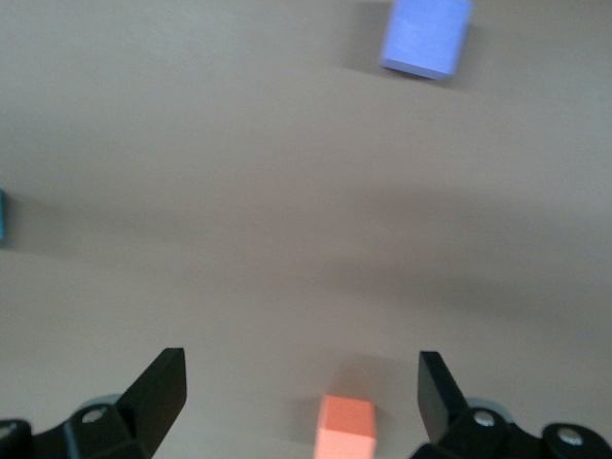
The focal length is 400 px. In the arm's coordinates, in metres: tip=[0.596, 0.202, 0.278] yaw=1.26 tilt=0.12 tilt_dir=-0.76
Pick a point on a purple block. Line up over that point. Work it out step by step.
Purple block: at (427, 32)
Going straight down, the gripper lands at: (332, 210)
Error right in the picture: about 0.085 m
Error up in the picture: about 0.168 m
Picture right, in the arm's axes = (cos(yaw), sin(yaw)) = (cos(1.26), sin(1.26)) = (0.306, 0.952)
Picture up, in the arm's axes = (-sin(yaw), cos(yaw)) = (-0.952, 0.306)
Move = error right * picture right + error up * picture up = 0.085 * (0.306, 0.952) + 0.168 * (-0.952, 0.306) = (-0.134, 0.132) m
New position = tip + move = (0.596, 0.202) + (-0.134, 0.132) = (0.462, 0.334) m
Length of the move = sqrt((-0.134)^2 + 0.132^2) = 0.188 m
Already lined up (within 0.02 m)? 0.188 >= 0.02, so no
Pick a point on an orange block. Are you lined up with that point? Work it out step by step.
Orange block: at (347, 431)
Going straight down, the gripper lands at: (332, 210)
Error right in the picture: about 0.014 m
Error up in the picture: about -0.247 m
Picture right, in the arm's axes = (cos(yaw), sin(yaw)) = (cos(1.26), sin(1.26)) = (0.306, 0.952)
Picture up, in the arm's axes = (-sin(yaw), cos(yaw)) = (-0.952, 0.306)
Move = error right * picture right + error up * picture up = 0.014 * (0.306, 0.952) + (-0.247) * (-0.952, 0.306) = (0.239, -0.062) m
New position = tip + move = (0.596, 0.202) + (0.239, -0.062) = (0.835, 0.140) m
Length of the move = sqrt(0.239^2 + (-0.062)^2) = 0.247 m
Lined up (within 0.02 m)? 0.247 >= 0.02, so no
